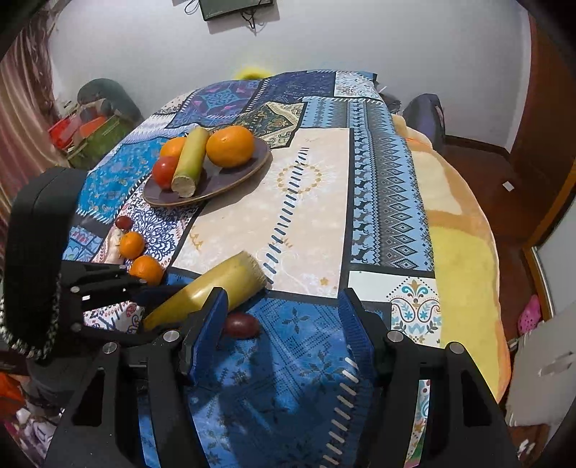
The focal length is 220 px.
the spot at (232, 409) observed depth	4.9 inches.
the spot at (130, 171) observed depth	14.1 inches.
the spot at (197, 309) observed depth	5.7 inches.
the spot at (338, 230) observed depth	8.1 inches.
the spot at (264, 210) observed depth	9.4 inches.
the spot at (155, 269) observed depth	7.3 inches.
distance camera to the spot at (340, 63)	37.7 inches.
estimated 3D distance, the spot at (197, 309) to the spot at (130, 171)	14.7 inches.
